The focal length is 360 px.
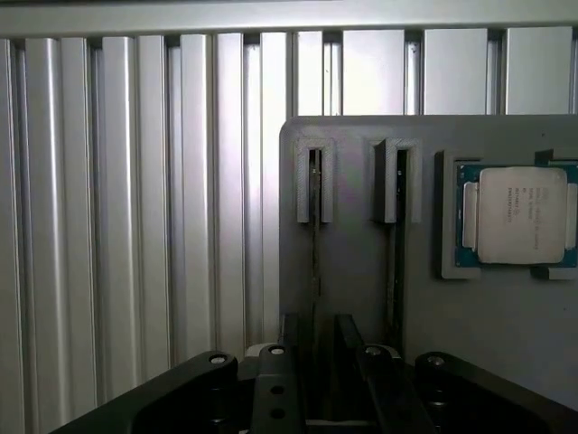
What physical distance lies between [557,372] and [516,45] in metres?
0.159

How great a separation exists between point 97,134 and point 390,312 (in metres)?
0.173

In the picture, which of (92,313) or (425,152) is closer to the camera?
(425,152)

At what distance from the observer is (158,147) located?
0.182 metres

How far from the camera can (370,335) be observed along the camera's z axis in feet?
0.558

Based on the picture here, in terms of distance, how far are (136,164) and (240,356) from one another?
0.113m

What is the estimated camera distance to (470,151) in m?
0.163

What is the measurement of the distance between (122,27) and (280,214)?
0.410 feet

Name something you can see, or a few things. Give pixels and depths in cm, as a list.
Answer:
- ram [314, 226]: 15.2 cm

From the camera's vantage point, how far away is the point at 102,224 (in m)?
0.185

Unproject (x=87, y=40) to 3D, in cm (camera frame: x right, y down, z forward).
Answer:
(-10.4, -9.3, 18.2)

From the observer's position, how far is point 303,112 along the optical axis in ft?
0.582

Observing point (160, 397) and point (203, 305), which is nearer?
point (160, 397)

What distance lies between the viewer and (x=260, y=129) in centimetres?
18.0

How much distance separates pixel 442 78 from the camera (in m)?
0.173

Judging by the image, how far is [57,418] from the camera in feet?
0.624

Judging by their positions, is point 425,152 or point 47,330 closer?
point 425,152

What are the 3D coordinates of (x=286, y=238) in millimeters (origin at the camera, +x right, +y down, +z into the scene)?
(-1, 8, 172)
